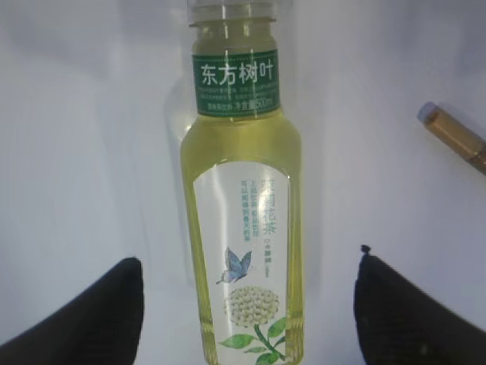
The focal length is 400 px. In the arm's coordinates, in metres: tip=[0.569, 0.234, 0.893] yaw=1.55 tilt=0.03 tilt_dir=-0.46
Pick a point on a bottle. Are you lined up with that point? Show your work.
Bottle: pixel (240, 148)
Going straight down, the gripper lands at: (250, 194)
Error right in the image ≈ -0.005 m
Error up in the image ≈ 0.020 m
Image right, in the arm's axes = (cos(yaw), sin(yaw)) = (cos(1.55), sin(1.55)) = (0.021, 1.000)
Image up, in the arm's axes = (-sin(yaw), cos(yaw)) = (-1.000, 0.021)
Move = error right × image right + error up × image up = -0.005 × (0.021, 1.000) + 0.020 × (-1.000, 0.021) = (-0.020, -0.005) m
Goal = tip + move = (0.569, 0.234) + (-0.020, -0.005) = (0.549, 0.229) m
Distance to move = √((-0.020)² + (-0.005)²) = 0.021 m
Lined up (within 0.02 m)? 0.021 ≥ 0.02, so no
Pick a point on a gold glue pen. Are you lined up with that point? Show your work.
Gold glue pen: pixel (459, 137)
Going straight down, the gripper lands at: (250, 194)
Error right in the image ≈ 0.117 m
Error up in the image ≈ 0.012 m
Image right, in the arm's axes = (cos(yaw), sin(yaw)) = (cos(1.55), sin(1.55)) = (0.021, 1.000)
Image up, in the arm's axes = (-sin(yaw), cos(yaw)) = (-1.000, 0.021)
Move = error right × image right + error up × image up = 0.117 × (0.021, 1.000) + 0.012 × (-1.000, 0.021) = (-0.010, 0.117) m
Goal = tip + move = (0.569, 0.234) + (-0.010, 0.117) = (0.559, 0.351) m
Distance to move = √((-0.010)² + 0.117²) = 0.117 m
Lined up (within 0.02 m)? 0.117 ≥ 0.02, so no
